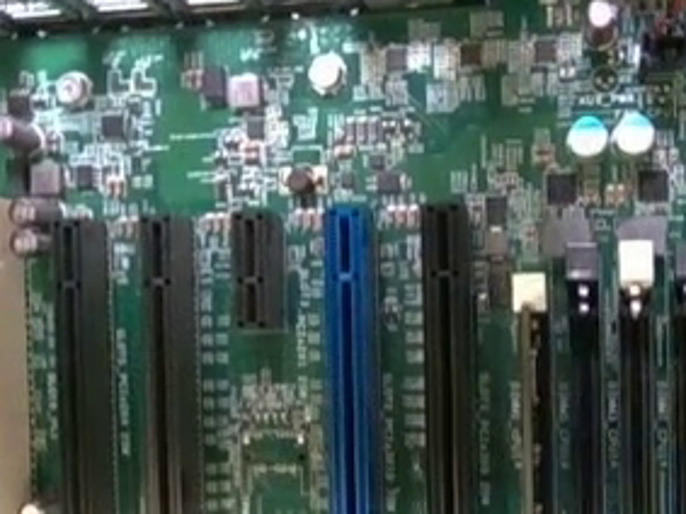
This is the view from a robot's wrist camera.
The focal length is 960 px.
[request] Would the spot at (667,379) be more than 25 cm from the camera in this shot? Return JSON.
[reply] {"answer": false}
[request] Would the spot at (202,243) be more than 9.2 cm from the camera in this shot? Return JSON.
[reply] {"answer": true}
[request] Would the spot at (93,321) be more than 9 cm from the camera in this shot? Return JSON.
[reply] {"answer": true}
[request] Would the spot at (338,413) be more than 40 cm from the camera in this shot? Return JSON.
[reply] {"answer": false}
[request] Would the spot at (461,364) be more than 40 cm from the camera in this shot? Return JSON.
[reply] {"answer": false}
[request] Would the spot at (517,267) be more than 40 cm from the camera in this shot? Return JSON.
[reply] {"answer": false}
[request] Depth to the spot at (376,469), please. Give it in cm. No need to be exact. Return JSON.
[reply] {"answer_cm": 20}
